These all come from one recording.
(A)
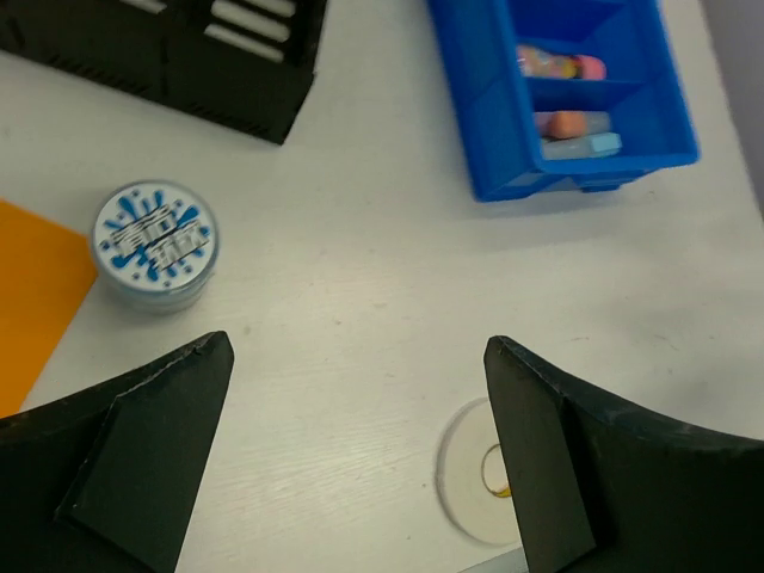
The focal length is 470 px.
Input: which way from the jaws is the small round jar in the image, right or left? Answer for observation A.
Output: left
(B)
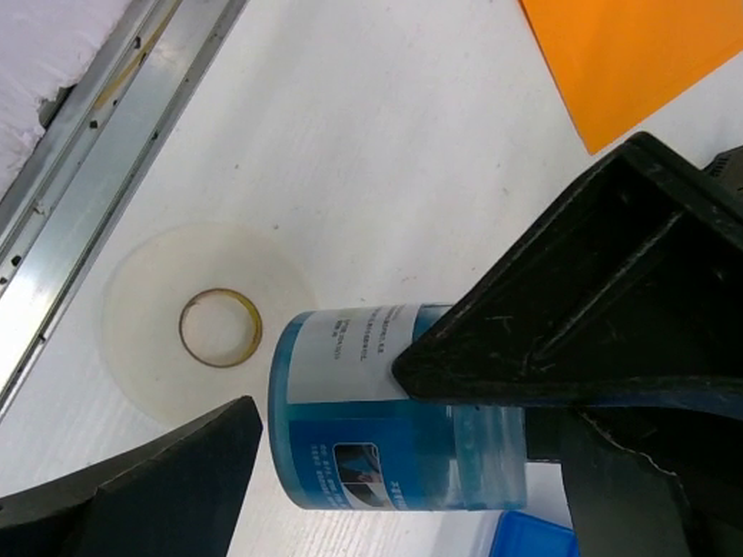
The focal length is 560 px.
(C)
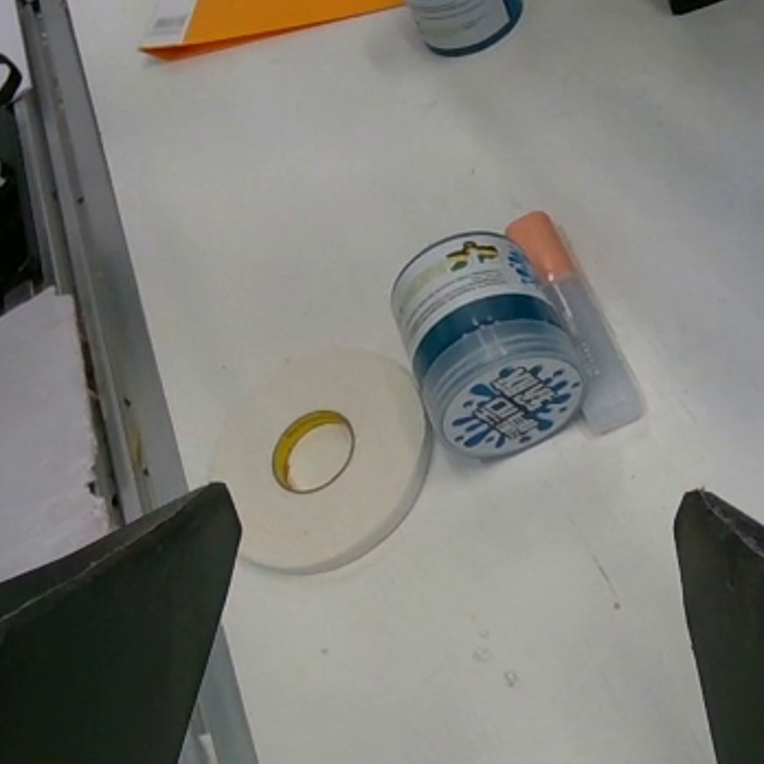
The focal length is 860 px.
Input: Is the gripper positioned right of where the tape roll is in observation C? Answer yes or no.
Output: yes
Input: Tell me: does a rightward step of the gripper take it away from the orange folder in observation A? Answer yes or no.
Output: yes
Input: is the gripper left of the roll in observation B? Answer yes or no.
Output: no
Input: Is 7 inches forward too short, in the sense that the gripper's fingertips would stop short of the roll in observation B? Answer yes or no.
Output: no
